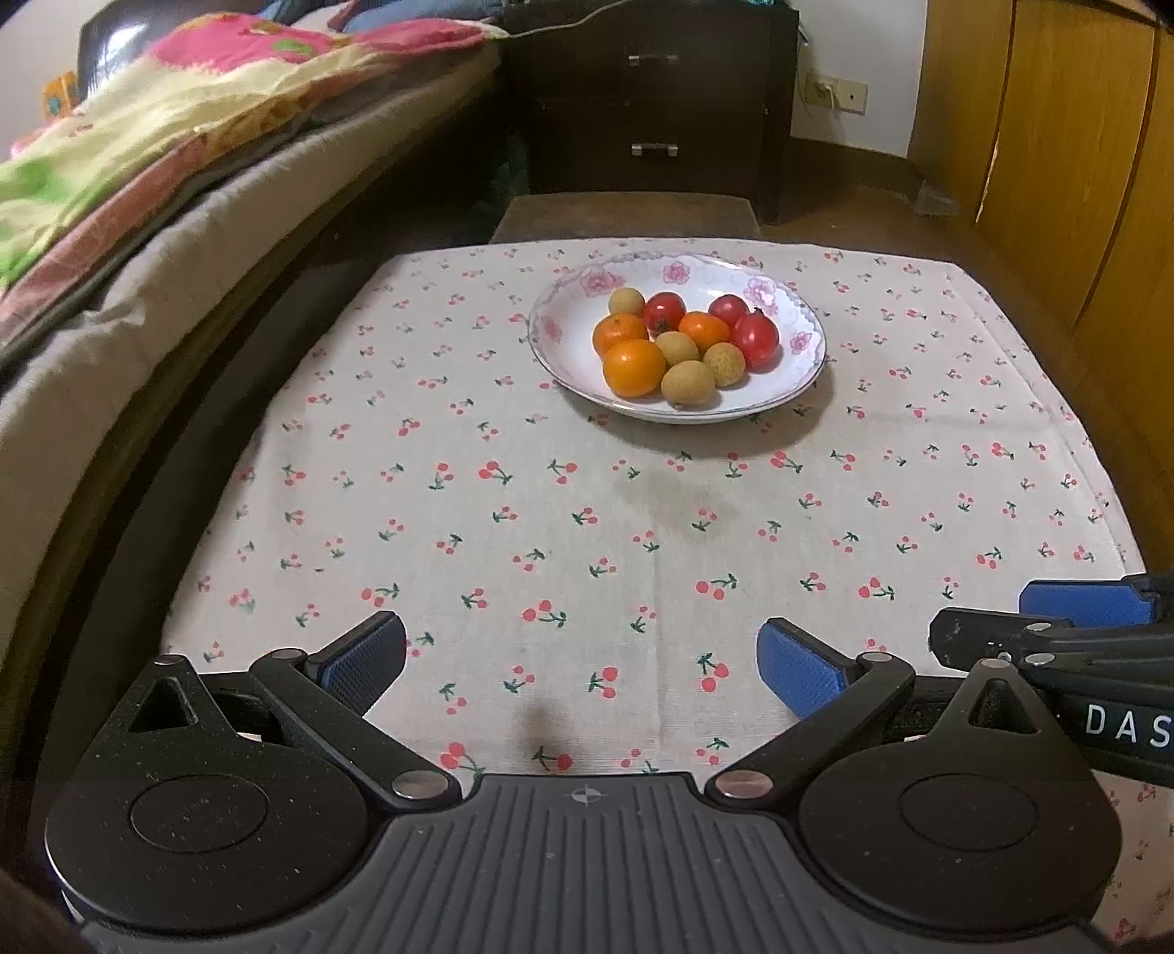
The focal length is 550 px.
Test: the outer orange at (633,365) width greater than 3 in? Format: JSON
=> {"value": false}
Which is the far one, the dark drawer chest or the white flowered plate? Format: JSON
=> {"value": "dark drawer chest"}
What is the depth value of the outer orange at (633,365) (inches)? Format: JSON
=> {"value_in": 11.8}
